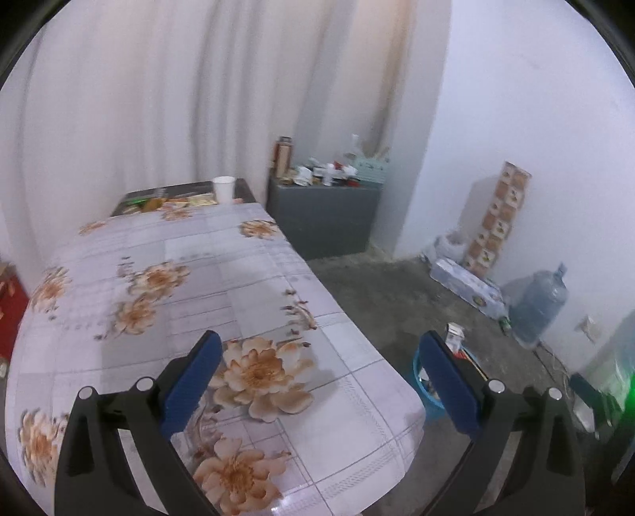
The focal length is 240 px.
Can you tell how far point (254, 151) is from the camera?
38.2 inches
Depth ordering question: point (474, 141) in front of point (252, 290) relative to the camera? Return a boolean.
False
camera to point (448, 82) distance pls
32.7 inches
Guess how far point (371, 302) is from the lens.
42.9 inches
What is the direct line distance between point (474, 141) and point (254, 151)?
49.7 inches
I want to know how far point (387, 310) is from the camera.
41.9 inches
